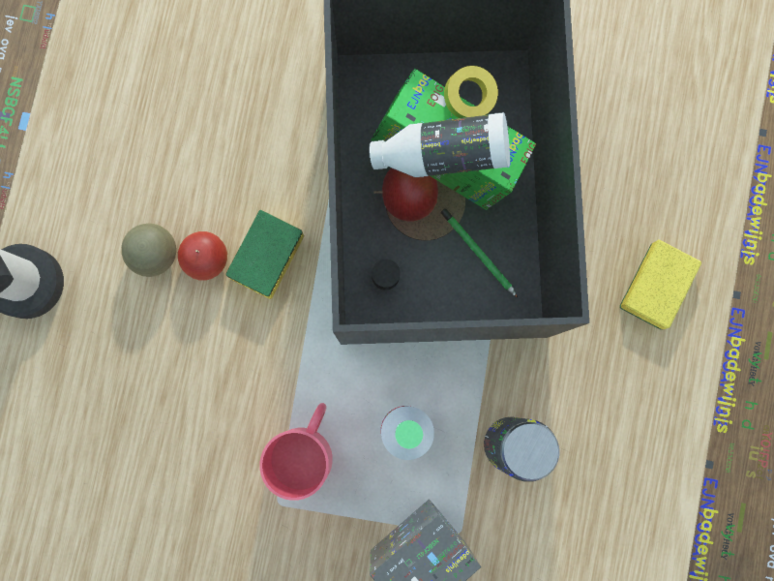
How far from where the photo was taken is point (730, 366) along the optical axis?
197.6 centimetres

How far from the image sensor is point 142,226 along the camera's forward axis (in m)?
1.093

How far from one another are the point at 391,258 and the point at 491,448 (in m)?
0.271

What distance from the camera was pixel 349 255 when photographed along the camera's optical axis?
3.746 ft

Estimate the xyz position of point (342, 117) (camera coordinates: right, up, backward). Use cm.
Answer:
(-5.8, 22.1, -116.3)

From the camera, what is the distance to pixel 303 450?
1.111 meters

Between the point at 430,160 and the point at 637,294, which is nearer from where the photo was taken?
the point at 430,160

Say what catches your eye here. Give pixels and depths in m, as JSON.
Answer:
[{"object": "box", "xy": [423, 550], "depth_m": 0.950}, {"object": "sponge", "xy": [660, 285], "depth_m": 1.116}]

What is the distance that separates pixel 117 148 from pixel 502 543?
27.18 inches

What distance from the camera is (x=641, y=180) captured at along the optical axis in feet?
3.810

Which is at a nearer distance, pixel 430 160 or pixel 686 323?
pixel 430 160

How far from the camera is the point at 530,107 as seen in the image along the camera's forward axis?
116.7cm

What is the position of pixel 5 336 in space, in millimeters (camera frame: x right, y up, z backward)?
(-474, -57, -1127)

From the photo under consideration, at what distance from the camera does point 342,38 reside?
3.664ft

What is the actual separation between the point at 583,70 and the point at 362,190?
1.079 ft

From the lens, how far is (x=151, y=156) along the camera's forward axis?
115.6 centimetres

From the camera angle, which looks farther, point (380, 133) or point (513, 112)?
point (513, 112)

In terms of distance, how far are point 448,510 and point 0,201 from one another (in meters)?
1.364
